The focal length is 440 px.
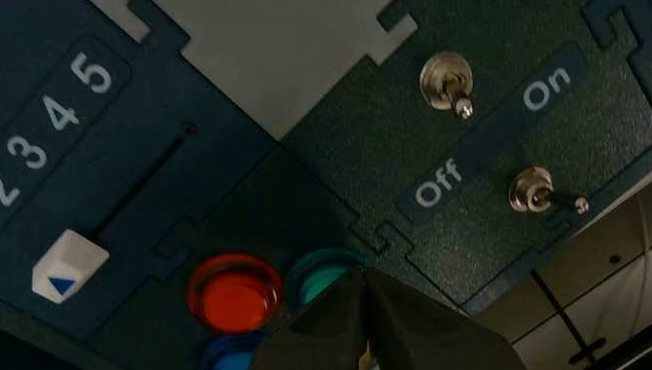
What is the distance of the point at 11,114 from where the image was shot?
11.9 cm

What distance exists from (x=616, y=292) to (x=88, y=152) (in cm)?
43.8

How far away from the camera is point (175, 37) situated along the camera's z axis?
4.70 inches

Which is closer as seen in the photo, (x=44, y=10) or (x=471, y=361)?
(x=471, y=361)

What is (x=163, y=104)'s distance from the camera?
125mm

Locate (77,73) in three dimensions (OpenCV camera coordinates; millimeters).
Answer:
(-66, -30, 118)

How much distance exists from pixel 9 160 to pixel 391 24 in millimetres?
115

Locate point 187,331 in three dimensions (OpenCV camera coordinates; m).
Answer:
(-0.050, 0.053, 0.156)

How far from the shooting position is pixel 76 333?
0.15 meters

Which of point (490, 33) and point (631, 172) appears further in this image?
point (631, 172)

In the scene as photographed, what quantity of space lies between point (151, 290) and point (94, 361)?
0.04 meters

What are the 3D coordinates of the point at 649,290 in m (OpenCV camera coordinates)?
(0.298, 0.097, 0.387)

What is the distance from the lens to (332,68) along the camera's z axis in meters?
0.13

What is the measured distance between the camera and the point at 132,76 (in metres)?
0.12

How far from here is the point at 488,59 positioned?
13.5cm

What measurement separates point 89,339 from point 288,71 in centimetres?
11.5

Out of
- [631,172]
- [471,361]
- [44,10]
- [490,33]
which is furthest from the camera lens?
[631,172]

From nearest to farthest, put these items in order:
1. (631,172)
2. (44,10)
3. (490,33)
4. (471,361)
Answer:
(471,361) → (44,10) → (490,33) → (631,172)

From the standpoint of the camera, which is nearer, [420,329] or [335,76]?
[420,329]

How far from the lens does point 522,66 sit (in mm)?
138

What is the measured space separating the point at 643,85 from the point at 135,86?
0.533ft

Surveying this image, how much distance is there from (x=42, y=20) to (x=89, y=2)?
0.01 meters

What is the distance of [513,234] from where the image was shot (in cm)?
16.2
